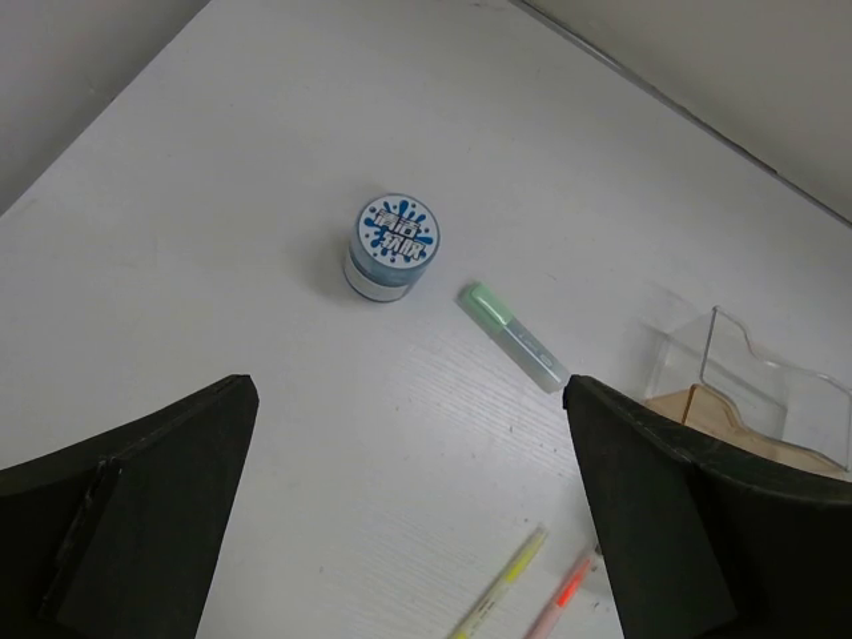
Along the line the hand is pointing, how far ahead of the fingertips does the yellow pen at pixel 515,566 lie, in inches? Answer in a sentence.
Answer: Only counting the approach direction, the yellow pen at pixel 515,566 is forward of the fingertip plane by 1.1 in.
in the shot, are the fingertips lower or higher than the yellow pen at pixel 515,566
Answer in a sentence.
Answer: In the shot, the fingertips appear higher than the yellow pen at pixel 515,566.
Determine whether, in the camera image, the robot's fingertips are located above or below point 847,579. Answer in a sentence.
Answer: The robot's fingertips appear above point 847,579 in the camera image.
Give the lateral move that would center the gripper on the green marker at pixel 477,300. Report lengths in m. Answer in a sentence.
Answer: The lateral move that lines the hand up with the green marker at pixel 477,300 is 0.047 m to the right.
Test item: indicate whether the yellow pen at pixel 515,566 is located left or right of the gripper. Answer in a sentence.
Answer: To line up with the yellow pen at pixel 515,566, the gripper must shift right.
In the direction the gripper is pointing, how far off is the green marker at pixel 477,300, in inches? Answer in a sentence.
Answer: The approach depth from the fingertips to the green marker at pixel 477,300 is about 8.5 in.
